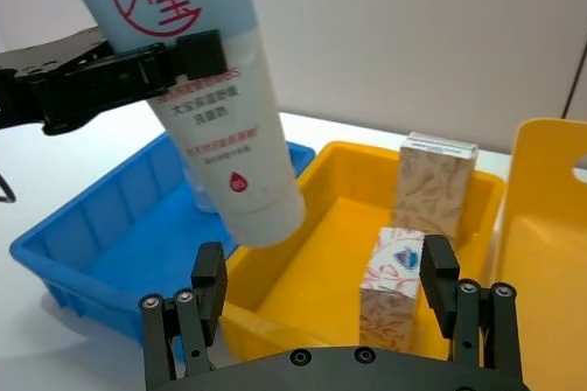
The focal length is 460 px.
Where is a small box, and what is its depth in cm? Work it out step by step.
Pixel: (437, 167)
Edges: (398, 178), (465, 192)
Size in the image = sqrt((465 - 398)^2 + (192 - 178)^2) = 68 px
Actual size ≈ 5.3 cm
Depth = focal length * actual size / size in the image = 460 * 5.3 / 68 = 35.9 cm
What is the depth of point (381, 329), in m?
0.280
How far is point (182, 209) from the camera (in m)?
0.490
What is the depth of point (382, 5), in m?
0.493
